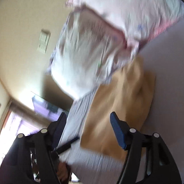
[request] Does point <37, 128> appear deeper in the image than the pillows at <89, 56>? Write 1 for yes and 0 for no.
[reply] 1
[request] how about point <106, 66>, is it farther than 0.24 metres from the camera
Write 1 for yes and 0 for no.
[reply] 1
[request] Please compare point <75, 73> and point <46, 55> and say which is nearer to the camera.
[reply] Point <75, 73> is nearer.
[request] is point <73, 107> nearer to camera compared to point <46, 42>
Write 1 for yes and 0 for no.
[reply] 0
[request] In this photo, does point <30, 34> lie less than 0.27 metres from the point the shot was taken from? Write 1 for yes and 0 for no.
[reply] 0
